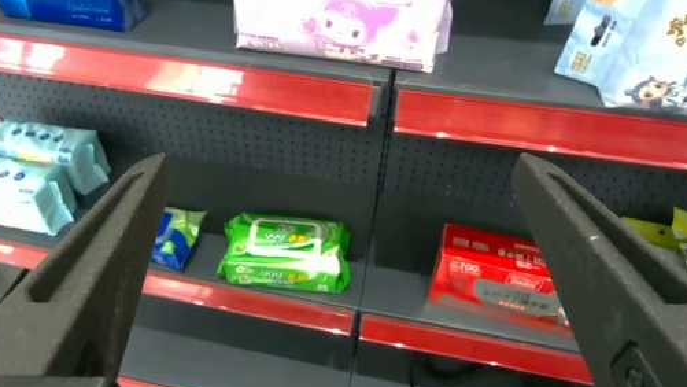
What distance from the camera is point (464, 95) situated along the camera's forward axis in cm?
41.5

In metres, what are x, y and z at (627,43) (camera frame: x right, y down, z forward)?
(0.233, -0.124, 0.386)

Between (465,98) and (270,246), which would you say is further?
(270,246)

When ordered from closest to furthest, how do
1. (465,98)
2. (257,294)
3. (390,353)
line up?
1. (465,98)
2. (257,294)
3. (390,353)

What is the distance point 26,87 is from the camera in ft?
2.571

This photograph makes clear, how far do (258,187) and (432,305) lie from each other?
0.364 m

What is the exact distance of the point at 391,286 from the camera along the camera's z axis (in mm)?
726

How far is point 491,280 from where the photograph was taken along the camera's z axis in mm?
653

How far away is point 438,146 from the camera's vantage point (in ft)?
2.444

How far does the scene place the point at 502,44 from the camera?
1.633 ft

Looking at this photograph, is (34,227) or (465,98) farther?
(34,227)

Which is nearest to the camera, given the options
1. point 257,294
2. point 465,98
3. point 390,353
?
point 465,98

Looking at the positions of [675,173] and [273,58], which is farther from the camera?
[675,173]

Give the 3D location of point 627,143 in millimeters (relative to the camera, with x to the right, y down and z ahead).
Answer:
(252, -45, 417)

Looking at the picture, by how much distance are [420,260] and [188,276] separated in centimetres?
37.5

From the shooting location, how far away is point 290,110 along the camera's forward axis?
42.5cm

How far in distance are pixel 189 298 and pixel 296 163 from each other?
0.951 feet

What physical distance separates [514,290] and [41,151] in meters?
0.778

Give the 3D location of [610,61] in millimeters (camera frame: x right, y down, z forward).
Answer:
(231, -115, 404)

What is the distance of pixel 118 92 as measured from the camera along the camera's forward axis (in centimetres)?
76.4

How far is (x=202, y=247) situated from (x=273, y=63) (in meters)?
0.415

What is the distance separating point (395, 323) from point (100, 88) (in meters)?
0.638

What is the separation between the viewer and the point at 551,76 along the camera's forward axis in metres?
0.449
